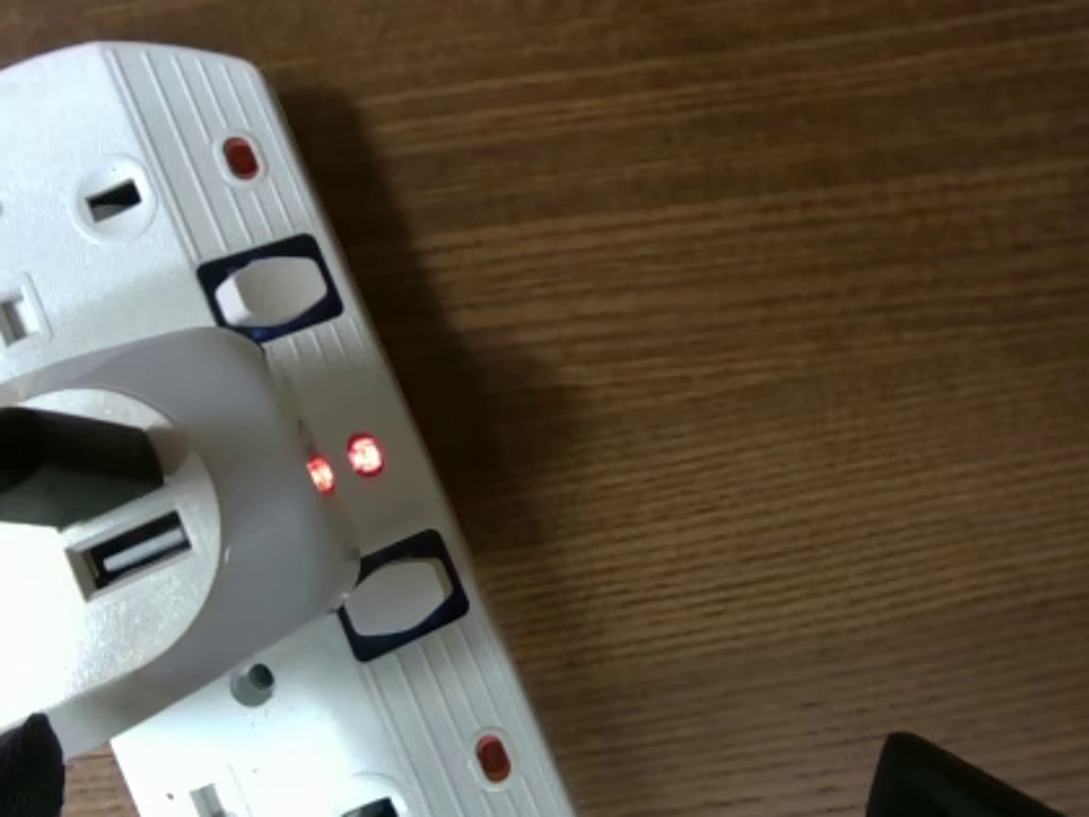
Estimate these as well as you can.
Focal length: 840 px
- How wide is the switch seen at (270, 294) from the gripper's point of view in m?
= 0.011
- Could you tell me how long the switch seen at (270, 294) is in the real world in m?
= 0.018
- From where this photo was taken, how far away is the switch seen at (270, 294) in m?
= 0.138
